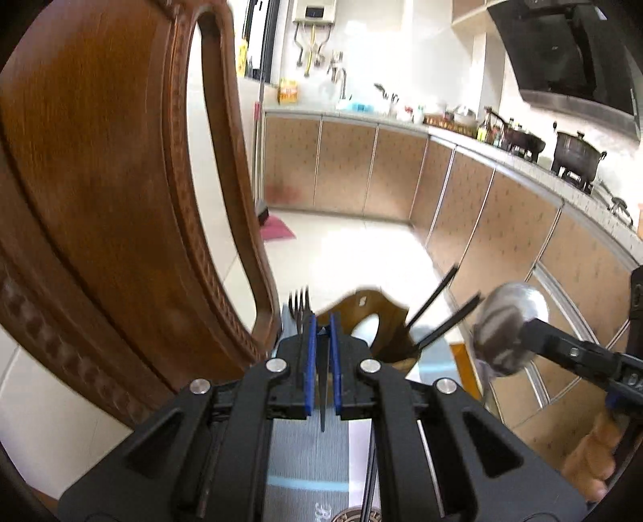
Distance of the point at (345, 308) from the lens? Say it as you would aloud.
Twenty-nine centimetres.
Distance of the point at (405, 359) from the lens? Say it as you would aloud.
Thirty centimetres.
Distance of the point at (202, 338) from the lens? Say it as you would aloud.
Nineteen centimetres.
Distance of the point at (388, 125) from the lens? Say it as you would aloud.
One hundred fifty centimetres.
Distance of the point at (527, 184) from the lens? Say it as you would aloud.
Sixty-four centimetres.
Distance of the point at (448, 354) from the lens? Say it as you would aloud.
Forty-two centimetres.
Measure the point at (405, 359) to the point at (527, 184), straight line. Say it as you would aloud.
Eighty-three centimetres.
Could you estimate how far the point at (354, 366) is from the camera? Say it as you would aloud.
Eight centimetres.
